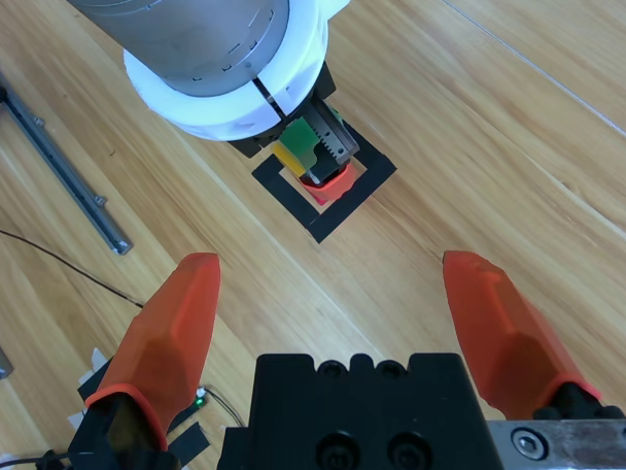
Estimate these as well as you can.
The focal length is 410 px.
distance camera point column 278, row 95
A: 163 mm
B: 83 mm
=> A
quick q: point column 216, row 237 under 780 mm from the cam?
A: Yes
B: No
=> A
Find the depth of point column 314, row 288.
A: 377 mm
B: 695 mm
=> A
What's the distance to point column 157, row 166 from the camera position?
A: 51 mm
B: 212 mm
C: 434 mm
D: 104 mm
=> C
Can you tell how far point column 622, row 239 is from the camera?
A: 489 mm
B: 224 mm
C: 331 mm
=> C
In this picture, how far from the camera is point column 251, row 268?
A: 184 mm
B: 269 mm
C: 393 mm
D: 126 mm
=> C
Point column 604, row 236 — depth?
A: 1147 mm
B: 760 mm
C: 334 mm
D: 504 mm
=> C
